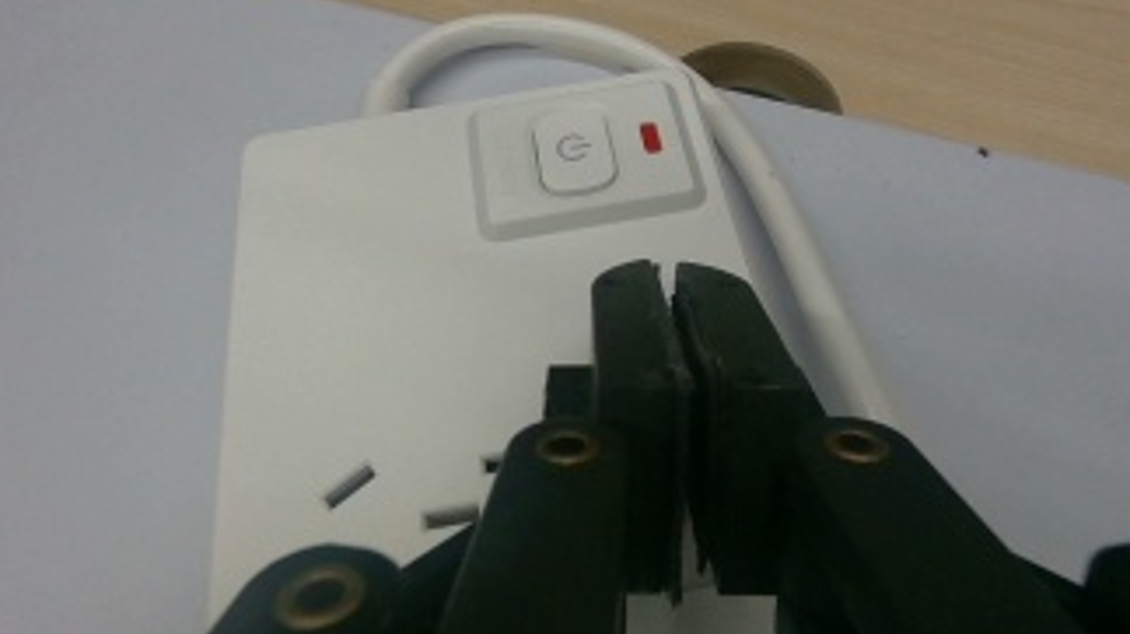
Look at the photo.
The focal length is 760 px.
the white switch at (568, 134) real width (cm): 1.3
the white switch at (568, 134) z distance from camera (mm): 134
